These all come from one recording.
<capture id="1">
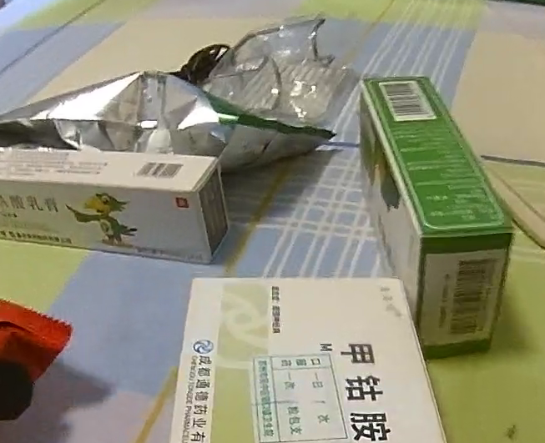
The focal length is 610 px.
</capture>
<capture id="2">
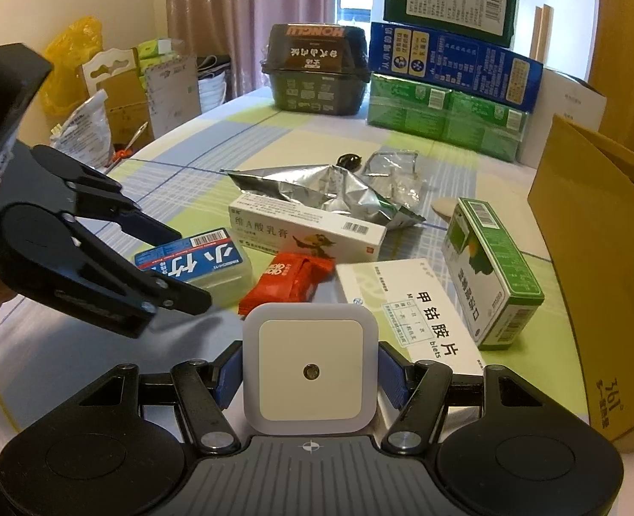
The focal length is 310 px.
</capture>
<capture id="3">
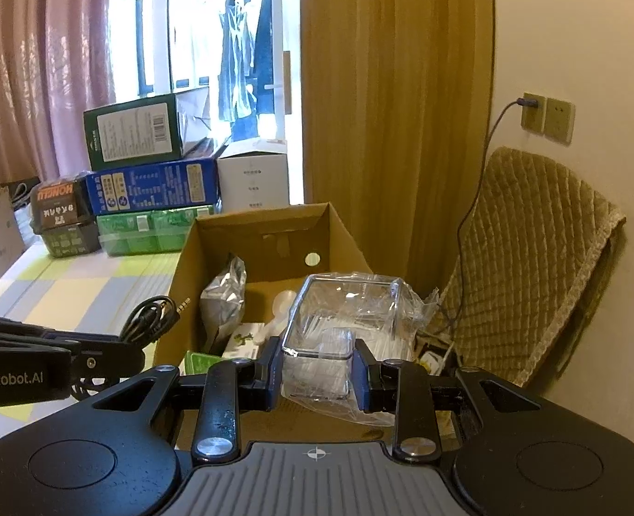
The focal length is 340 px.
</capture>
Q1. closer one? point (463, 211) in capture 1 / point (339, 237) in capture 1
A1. Point (463, 211) in capture 1

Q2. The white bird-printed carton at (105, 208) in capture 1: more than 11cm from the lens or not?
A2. Yes

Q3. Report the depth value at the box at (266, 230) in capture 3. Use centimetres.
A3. 52.7cm

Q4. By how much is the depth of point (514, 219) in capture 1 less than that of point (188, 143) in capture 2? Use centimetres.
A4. 18.5cm

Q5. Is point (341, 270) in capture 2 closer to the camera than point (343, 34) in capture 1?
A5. Yes

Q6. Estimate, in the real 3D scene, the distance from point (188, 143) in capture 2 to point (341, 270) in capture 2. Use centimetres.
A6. 37.0cm

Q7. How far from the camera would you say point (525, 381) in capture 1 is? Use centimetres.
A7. 19.7cm

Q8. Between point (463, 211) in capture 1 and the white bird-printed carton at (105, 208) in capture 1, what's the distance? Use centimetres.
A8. 15.0cm

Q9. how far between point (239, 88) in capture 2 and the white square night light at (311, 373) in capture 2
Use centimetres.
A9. 170.1cm

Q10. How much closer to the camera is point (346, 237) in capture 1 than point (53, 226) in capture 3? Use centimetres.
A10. 33.1cm

